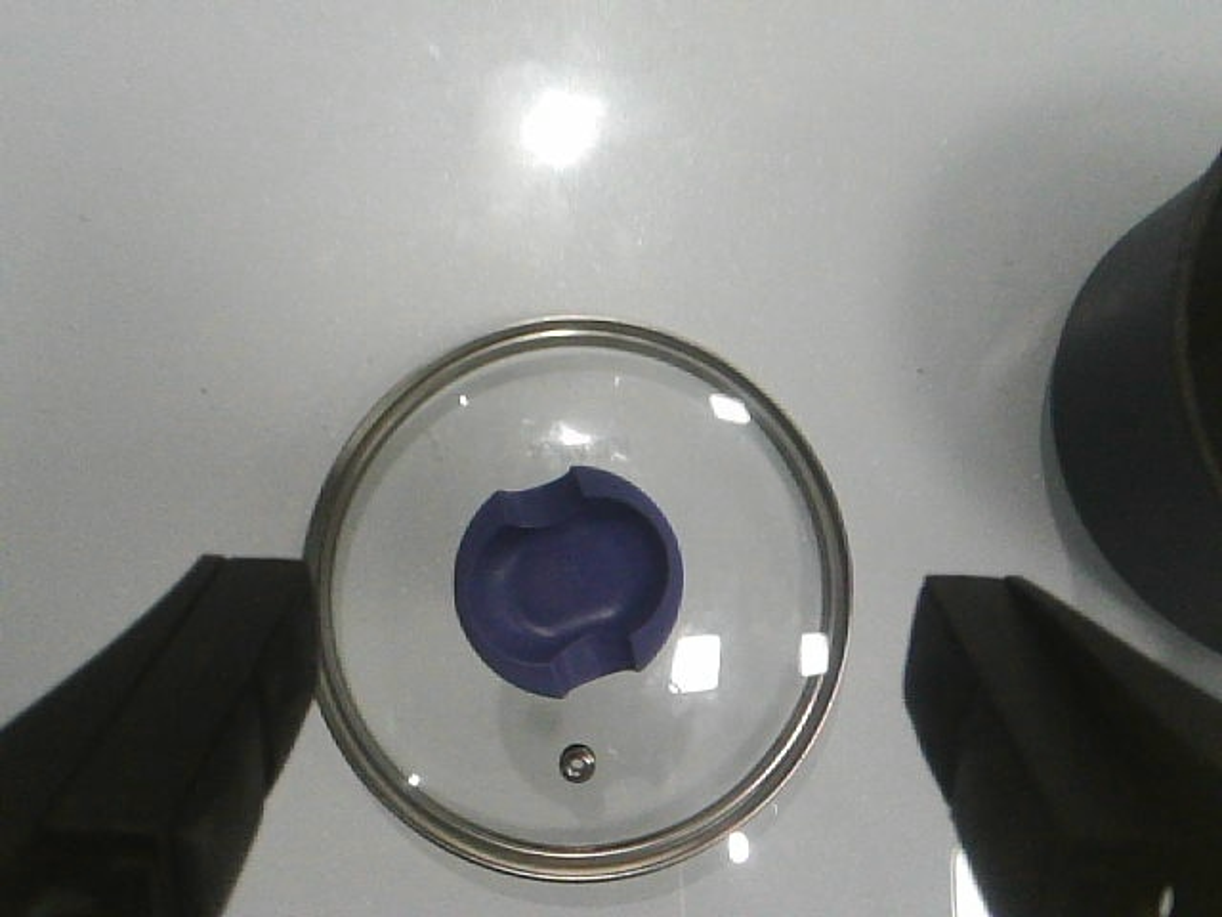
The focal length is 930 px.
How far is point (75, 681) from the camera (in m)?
0.079
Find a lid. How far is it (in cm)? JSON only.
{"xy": [579, 554], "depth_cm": 25.5}
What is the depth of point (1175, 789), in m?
0.071
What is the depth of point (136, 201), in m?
0.330
